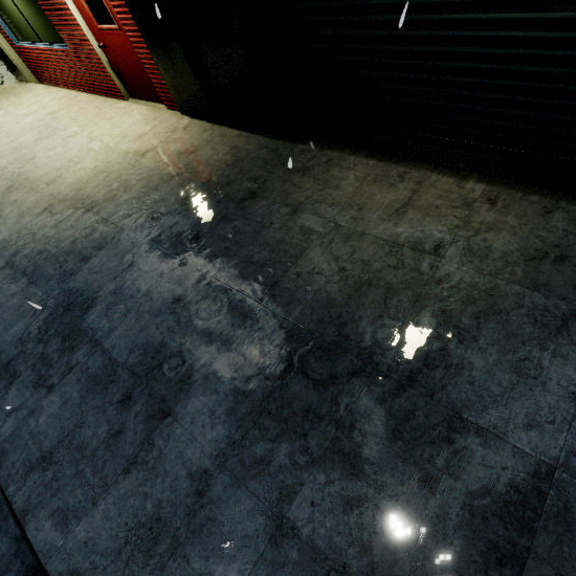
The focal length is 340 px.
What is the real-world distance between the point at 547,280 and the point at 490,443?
1.47 metres

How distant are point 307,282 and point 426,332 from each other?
1198 millimetres

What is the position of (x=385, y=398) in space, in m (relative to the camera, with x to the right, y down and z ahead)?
(0.74, 0.83, 2.52)

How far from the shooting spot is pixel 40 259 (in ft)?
15.3

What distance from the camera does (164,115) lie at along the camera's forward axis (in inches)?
252

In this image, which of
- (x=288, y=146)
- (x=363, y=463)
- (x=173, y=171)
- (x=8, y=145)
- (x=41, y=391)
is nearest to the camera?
(x=363, y=463)

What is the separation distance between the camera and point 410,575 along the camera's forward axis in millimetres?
1931

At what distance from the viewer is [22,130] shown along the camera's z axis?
774cm

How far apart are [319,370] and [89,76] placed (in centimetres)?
888

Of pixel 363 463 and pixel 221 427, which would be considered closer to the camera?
pixel 363 463

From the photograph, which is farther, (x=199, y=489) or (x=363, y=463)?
(x=199, y=489)

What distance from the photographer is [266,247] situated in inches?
147

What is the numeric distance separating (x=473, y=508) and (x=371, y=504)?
2.02 feet

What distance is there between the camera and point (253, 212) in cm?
414

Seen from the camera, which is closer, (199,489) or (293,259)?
(199,489)

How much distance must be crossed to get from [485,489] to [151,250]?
400cm

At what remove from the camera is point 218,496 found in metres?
2.42

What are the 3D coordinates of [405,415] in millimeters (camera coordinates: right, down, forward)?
(859, 922, 2415)

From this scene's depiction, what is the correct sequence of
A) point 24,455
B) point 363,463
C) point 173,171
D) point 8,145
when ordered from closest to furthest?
point 363,463, point 24,455, point 173,171, point 8,145

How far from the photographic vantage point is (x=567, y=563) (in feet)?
5.88

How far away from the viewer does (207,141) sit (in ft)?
17.8

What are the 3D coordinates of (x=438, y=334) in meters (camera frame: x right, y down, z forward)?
(1.23, 0.38, 2.70)

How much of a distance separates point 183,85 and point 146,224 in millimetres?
2677
